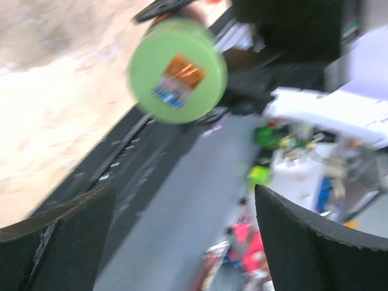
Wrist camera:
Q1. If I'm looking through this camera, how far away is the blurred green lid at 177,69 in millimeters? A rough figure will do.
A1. 119

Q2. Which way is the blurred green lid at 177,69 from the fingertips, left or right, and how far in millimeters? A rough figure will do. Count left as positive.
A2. 2

